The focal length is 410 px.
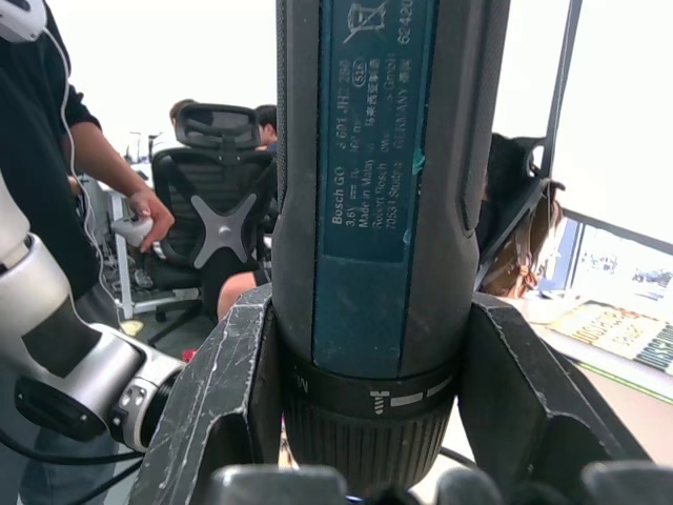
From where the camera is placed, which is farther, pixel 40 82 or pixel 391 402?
pixel 40 82

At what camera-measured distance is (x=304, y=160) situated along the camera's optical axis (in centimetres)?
6.3

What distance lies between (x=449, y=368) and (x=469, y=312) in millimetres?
11

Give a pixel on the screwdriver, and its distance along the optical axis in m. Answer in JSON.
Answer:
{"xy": [379, 188], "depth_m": 0.062}

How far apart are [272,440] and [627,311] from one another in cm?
69.7

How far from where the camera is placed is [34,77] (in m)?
0.560

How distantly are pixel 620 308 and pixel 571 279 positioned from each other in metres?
0.833

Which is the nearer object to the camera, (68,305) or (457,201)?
(457,201)

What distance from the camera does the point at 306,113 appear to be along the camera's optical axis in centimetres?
6.1

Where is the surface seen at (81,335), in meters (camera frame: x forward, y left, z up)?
(0.289, 0.180, -0.058)

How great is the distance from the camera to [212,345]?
69 millimetres

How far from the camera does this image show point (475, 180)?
2.58 inches

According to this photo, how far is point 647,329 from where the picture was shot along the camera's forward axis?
0.549 m

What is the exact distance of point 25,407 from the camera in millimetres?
274

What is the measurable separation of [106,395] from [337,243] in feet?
0.922

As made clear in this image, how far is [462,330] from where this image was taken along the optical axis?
3.03 inches

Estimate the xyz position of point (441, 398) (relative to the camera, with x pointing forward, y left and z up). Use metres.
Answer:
(0.079, -0.020, -0.028)

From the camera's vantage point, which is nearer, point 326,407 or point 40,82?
point 326,407
